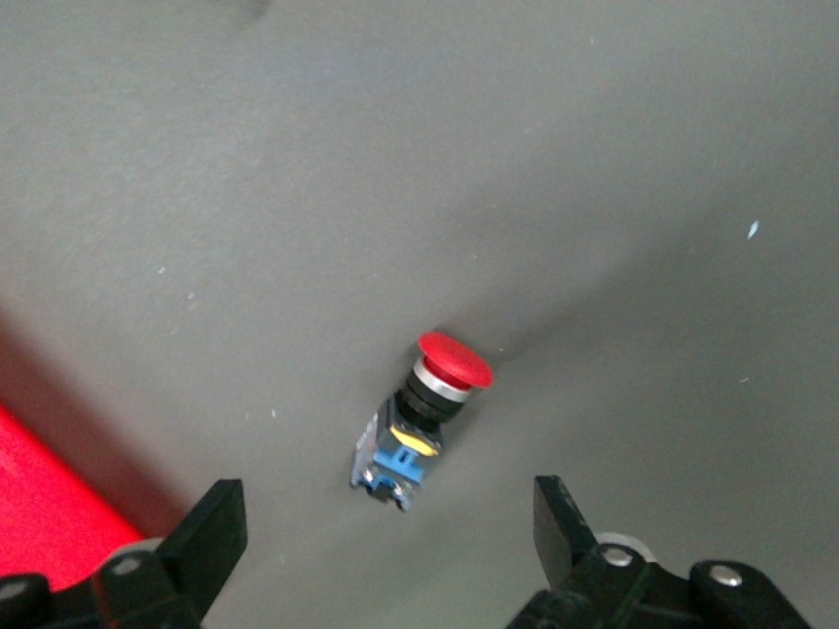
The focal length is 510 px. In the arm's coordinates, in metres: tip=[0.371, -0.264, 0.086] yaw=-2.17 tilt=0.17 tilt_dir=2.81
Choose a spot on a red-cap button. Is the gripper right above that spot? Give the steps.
Red-cap button: pixel (420, 426)
Where the gripper would land: (393, 417)
Error right in the image ≈ 0.012 m
Error up in the image ≈ -0.007 m
Image right, in the arm's axes = (cos(yaw), sin(yaw)) = (cos(-2.17), sin(-2.17)) = (-0.564, -0.826)
Image up, in the arm's axes = (-sin(yaw), cos(yaw)) = (0.826, -0.564)
Move = error right × image right + error up × image up = 0.012 × (-0.564, -0.826) + (-0.007) × (0.826, -0.564) = (-0.013, -0.006) m
Goal = tip + move = (0.371, -0.264) + (-0.013, -0.006) = (0.358, -0.270) m
Length of the move = √((-0.013)² + (-0.006)²) = 0.014 m
Lined up (within 0.02 m)? 0.014 < 0.02, so yes
